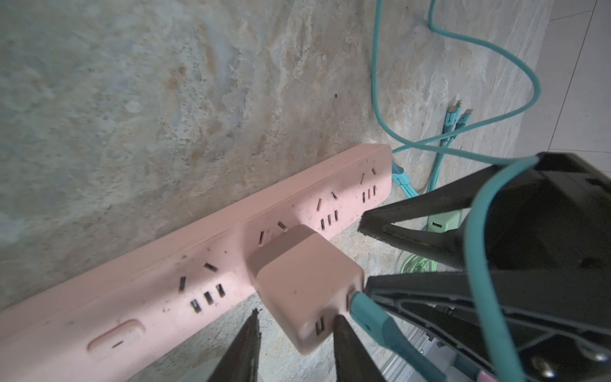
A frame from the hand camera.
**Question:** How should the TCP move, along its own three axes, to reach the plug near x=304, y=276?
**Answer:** Travel 0.3 cm to the right, 1.7 cm up and 0.8 cm forward.

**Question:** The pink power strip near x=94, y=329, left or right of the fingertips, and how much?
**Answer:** 7.6 cm to the left or so.

